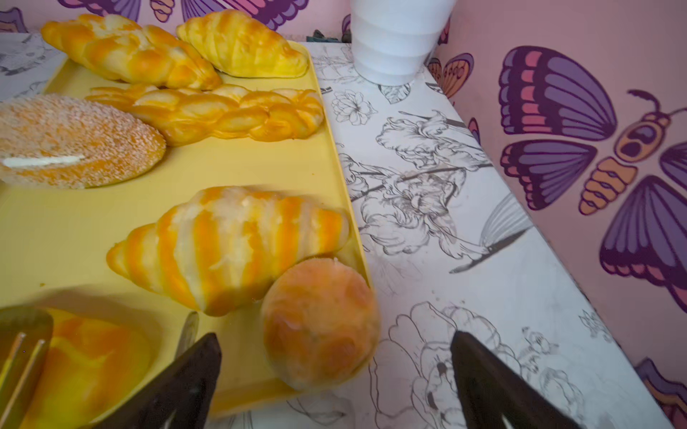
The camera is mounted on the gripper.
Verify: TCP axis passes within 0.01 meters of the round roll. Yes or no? no
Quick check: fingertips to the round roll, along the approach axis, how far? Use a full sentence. Along the gripper's pointing direction, the round roll lies ahead of the fingertips by 0.025 meters.
